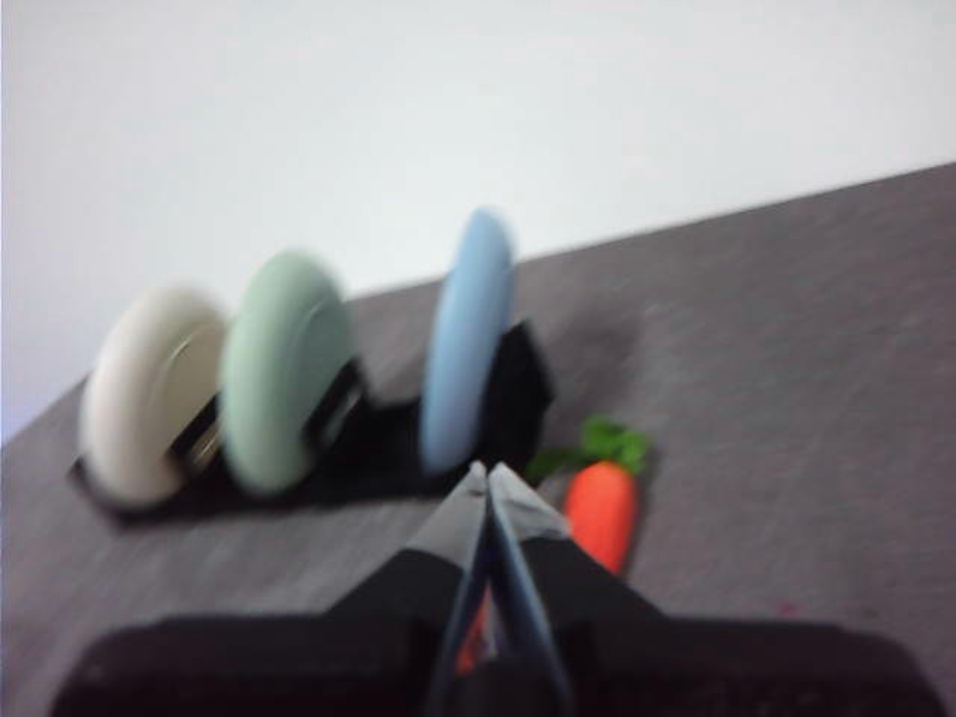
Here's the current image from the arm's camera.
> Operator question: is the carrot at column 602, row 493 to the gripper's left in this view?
no
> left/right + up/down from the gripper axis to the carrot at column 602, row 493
6.8 centimetres to the right; 15.1 centimetres down
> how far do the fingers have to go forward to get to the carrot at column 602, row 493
23.2 centimetres
